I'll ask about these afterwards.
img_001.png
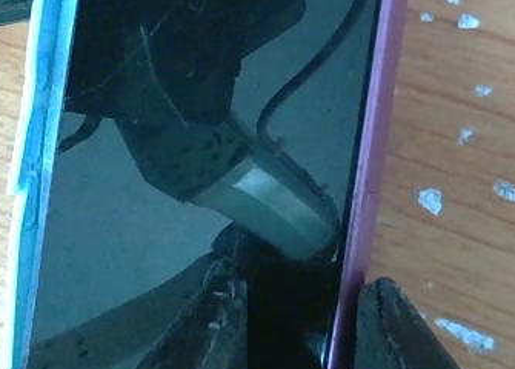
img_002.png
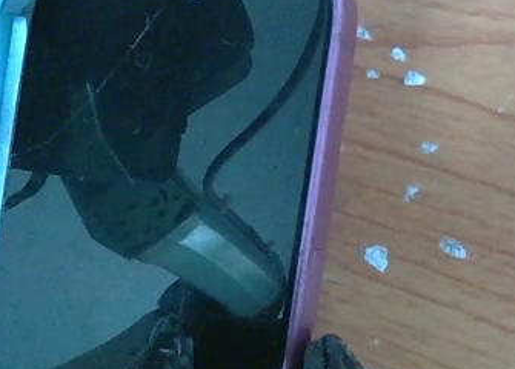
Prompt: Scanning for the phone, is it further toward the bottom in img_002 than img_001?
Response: yes

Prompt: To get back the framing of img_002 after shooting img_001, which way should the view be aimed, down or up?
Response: up

